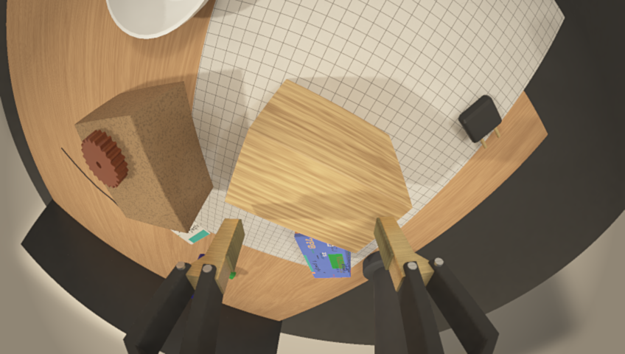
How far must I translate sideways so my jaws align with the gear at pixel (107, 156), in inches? left: 6.5 inches
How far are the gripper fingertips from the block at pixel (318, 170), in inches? 1.5 inches
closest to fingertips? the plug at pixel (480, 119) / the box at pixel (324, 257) the box
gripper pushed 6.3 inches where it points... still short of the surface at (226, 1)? nope
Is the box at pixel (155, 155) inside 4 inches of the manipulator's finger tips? nope
